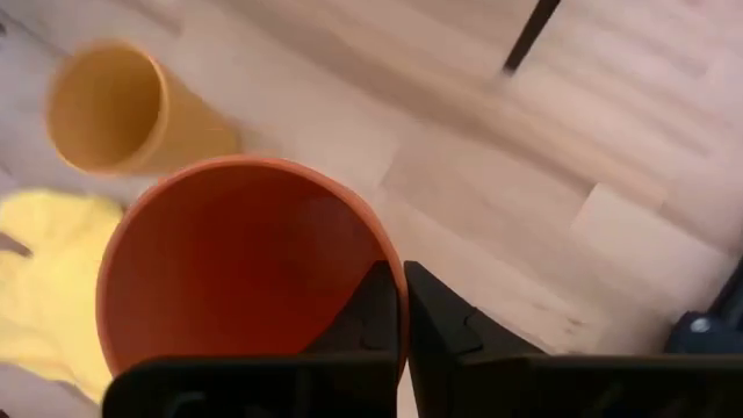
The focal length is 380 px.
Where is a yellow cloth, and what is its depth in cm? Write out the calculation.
Location: (60, 224)
Edges: (50, 378), (62, 194)
Span in pixels = √((62 − 50)² + (378 − 194)²) = 184 px
Real span ≈ 17.1 cm
Distance from the camera = focal length × real span / span in pixels = 380 × 17.1 / 184 = 35.3 cm
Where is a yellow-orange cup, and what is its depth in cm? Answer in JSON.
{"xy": [130, 123], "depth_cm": 29.3}
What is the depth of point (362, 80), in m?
0.342
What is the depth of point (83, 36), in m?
0.383
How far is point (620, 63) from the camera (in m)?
0.312
